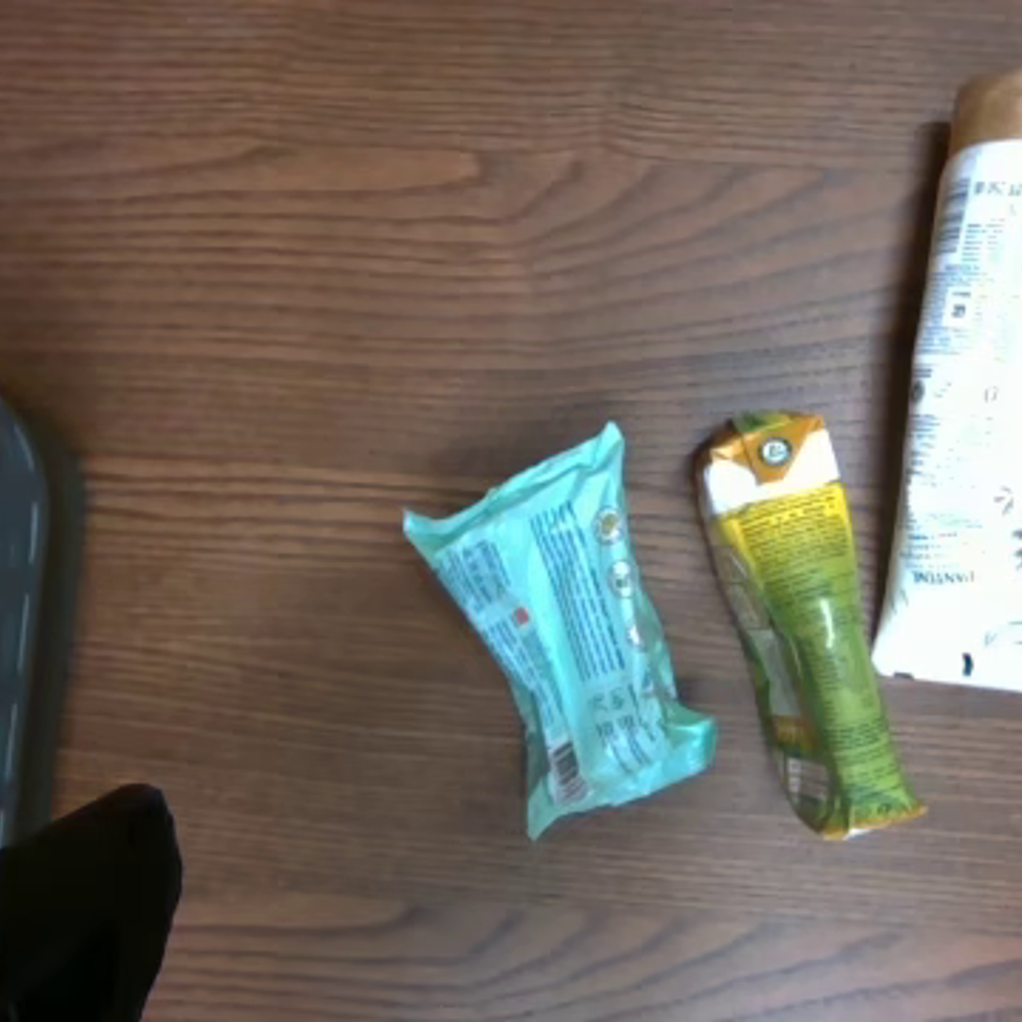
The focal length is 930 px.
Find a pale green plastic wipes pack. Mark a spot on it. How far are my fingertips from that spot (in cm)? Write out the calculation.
Where the fingertips would meet: at (636, 840), depth ≈ 9.5 cm
Pale green plastic wipes pack: at (532, 555), depth ≈ 31.9 cm
Forward = object depth - fingertip depth = 31.9 - 9.5 = 22.4 cm
Right of the fingertips ≈ -3.8 cm
Down from the fingertips ≈ -2.0 cm
Distance = √(forward² + right² + down²) = √(22.4² + (-3.8)² + (-2.0)²) = 22.8 cm
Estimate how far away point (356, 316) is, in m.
0.351
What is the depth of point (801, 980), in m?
0.346
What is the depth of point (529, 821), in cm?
33.0
